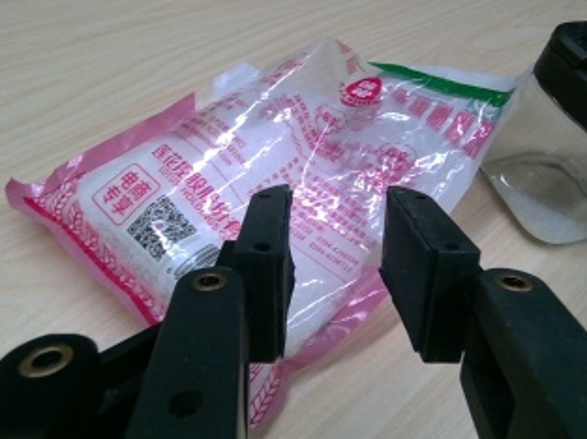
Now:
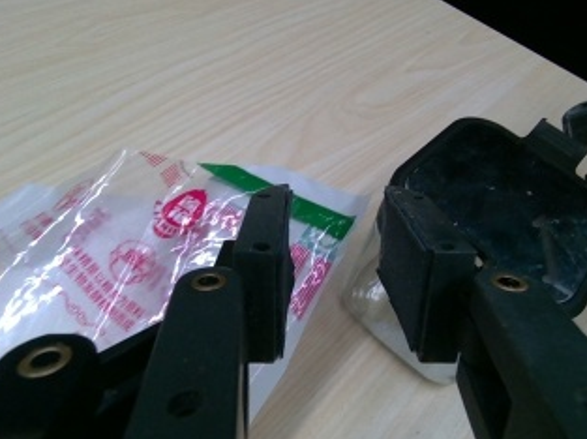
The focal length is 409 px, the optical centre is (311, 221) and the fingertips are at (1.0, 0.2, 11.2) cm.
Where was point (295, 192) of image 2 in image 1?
[454, 80]
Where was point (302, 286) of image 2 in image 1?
[471, 139]
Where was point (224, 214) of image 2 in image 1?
[397, 93]
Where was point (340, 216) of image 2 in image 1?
[497, 92]
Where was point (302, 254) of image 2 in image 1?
[468, 117]
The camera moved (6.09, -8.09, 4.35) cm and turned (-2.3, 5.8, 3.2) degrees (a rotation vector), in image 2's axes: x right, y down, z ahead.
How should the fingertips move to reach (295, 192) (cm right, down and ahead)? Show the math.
Same point in image 1: (454, 80)
Lens distortion: small
Without the rotation = (454, 80) rotated by (2.3, -5.8, -3.2) degrees = (402, 59)
Disparity in y = 59 - 192 = -133 px
Pixels from centre = 59 - 221 = -162 px
Depth = (focal length * move down - pixels from centre * move ahead) / disparity = (409 * (-8.09) - (-162) * 4.35) / (-133) = (-3308.81 - (-704.7)) / (-133) = -2604.11 / (-133) = 19.6 cm
Right of the camera = (x - centre x) * depth / focal length = (295 - 311) * 19.6 / 409 = -0.8 cm
Down from the camera = (y - centre y) * depth / focal length = (192 - 221) * 19.6 / 409 = -1.4 cm
From the fingertips = (right, down, depth) - fingertips = (-0.8, -1.4, 19.6) - (1.0, 0.2, 11.2) = (-1.8, -1.6, 8.4) cm
Between the fingers? no
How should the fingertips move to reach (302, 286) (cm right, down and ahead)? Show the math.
Same point in image 1: (471, 139)
Lens distortion: small
Without the rotation = (471, 139) rotated by (2.3, -5.8, -3.2) degrees = (421, 117)
Disparity in y = 117 - 286 = -169 px
Pixels from centre = 117 - 221 = -104 px
Depth = (focal length * move down - pixels from centre * move ahead) / disparity = (409 * (-8.09) - (-104) * 4.35) / (-169) = (-3308.81 - (-452.4)) / (-169) = -2856.41 / (-169) = 16.9 cm
Right of the camera = (x - centre x) * depth / focal length = (302 - 311) * 16.9 / 409 = -0.4 cm
Down from the camera = (y - centre y) * depth / focal length = (286 - 221) * 16.9 / 409 = 2.7 cm
From the fingertips = (right, down, depth) - fingertips = (-0.4, 2.7, 16.9) - (1.0, 0.2, 11.2) = (-1.4, 2.5, 5.7) cm
Between the fingers? no
